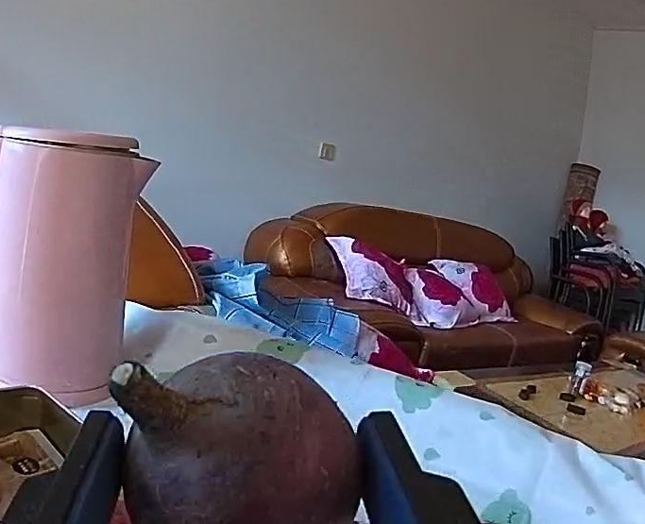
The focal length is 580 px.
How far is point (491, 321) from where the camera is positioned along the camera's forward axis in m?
3.014

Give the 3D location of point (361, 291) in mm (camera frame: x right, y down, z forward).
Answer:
(170, 127, 2530)

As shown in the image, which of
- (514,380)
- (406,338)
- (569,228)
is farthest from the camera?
(569,228)

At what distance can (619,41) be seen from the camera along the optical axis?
13.807ft

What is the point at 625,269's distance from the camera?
3775 mm

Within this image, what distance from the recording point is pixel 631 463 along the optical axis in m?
0.420

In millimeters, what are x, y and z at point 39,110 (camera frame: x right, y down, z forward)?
(-1209, -669, 2240)

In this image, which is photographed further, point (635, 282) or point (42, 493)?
point (635, 282)

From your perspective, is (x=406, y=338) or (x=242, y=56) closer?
(x=406, y=338)

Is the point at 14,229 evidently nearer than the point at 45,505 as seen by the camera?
No

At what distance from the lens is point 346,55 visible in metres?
3.082

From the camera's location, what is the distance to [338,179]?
320.4 centimetres

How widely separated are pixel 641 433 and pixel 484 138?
8.605 feet

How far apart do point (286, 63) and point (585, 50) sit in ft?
9.858

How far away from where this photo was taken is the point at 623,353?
3114mm

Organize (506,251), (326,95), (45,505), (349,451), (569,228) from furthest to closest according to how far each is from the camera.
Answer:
(569,228) → (506,251) → (326,95) → (349,451) → (45,505)

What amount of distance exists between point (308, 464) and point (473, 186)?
390.5cm

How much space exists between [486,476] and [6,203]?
0.446 metres

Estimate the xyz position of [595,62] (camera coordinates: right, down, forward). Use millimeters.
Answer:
(2403, -1694, 4413)

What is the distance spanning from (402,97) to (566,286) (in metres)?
1.813

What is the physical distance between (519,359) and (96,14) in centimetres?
263.5

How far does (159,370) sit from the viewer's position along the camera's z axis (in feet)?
1.721

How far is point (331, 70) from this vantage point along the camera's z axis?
304.6cm
